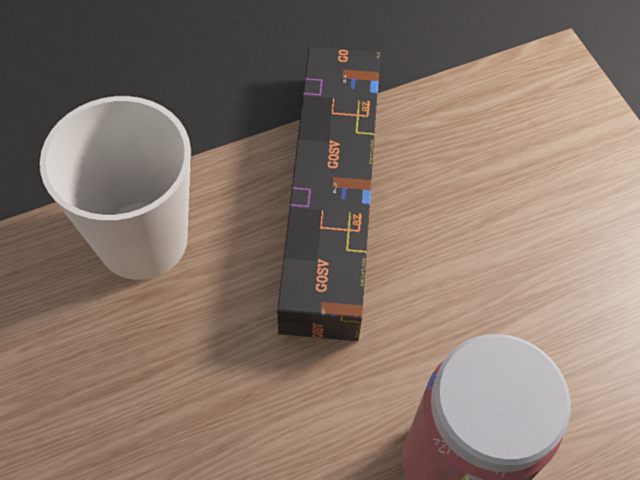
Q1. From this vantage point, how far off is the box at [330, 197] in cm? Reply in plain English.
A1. About 51.1 cm from the camera.

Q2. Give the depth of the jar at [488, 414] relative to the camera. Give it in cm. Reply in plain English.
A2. Roughly 36.8 cm.

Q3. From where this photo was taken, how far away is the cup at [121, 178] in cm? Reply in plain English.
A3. I'd say 52.0 cm.

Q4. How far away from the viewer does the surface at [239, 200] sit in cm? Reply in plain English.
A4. 54.9 cm from the camera.

